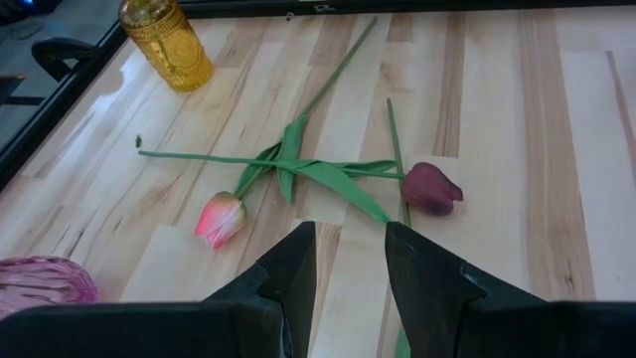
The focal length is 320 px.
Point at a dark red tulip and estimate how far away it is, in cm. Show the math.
Location: (431, 187)
Opposite edges: (408, 173), (450, 212)
Span in pixels = √((450 - 408)² + (212 - 173)²) = 57 px
Real span ≈ 4.4 cm
Depth = focal length · real span / span in pixels = 320 · 4.4 / 57 = 24.7 cm
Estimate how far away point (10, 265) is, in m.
0.22
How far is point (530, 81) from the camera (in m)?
0.31
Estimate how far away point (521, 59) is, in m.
0.33
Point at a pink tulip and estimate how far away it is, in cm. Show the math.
Location: (221, 219)
Opposite edges: (205, 240), (236, 198)
Span in pixels = √((236 - 205)² + (240 - 198)²) = 52 px
Real span ≈ 4.2 cm
Depth = focal length · real span / span in pixels = 320 · 4.2 / 52 = 25.8 cm
